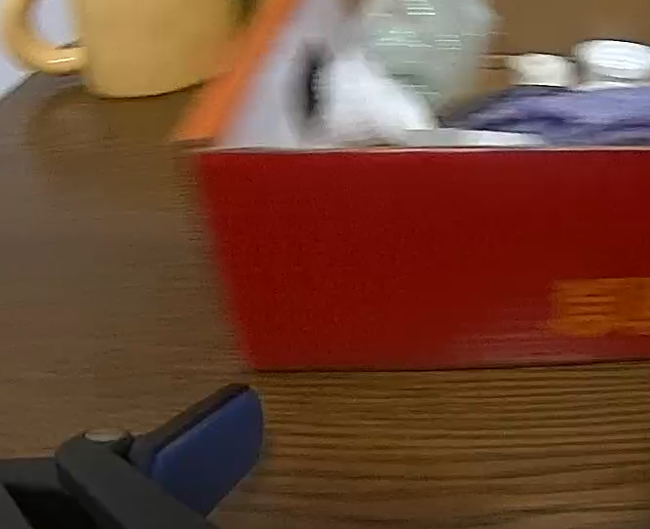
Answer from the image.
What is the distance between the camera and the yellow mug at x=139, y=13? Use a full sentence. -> Along the camera's viewing axis, the yellow mug at x=139, y=13 is 354 millimeters out.
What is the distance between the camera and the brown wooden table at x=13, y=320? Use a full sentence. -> Along the camera's viewing axis, the brown wooden table at x=13, y=320 is 238 millimeters out.
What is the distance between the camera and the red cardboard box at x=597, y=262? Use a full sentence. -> Along the camera's viewing axis, the red cardboard box at x=597, y=262 is 166 millimeters out.
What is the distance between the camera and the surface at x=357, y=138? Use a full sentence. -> Along the camera's viewing axis, the surface at x=357, y=138 is 289 millimeters out.
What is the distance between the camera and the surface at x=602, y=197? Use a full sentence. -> Along the camera's viewing axis, the surface at x=602, y=197 is 154 millimeters out.
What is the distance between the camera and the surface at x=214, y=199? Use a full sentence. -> Along the camera's viewing axis, the surface at x=214, y=199 is 169 millimeters out.
